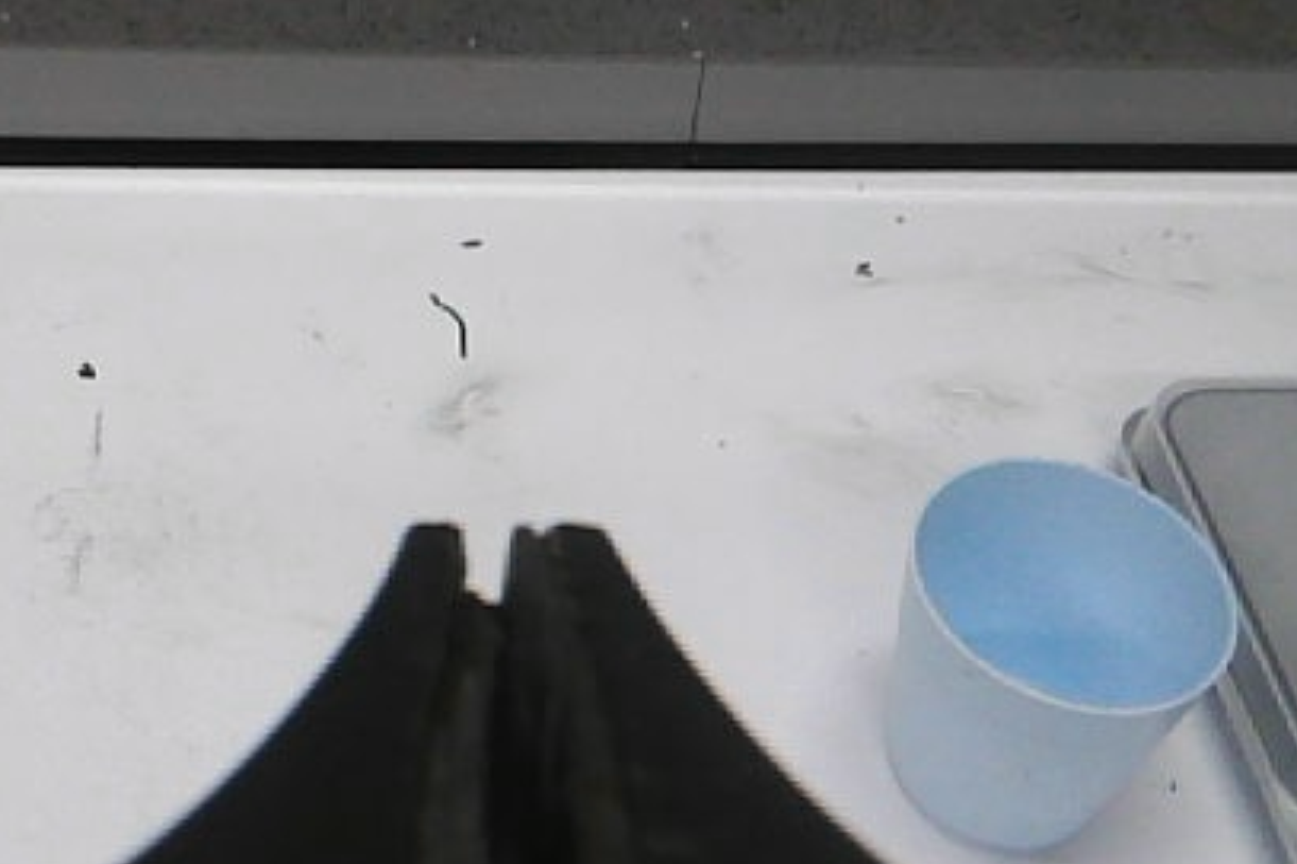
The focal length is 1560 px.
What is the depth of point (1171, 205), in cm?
62.0
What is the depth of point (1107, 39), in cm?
58.7
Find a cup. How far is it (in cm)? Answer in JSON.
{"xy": [1069, 610], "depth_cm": 42.7}
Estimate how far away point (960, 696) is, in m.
0.375
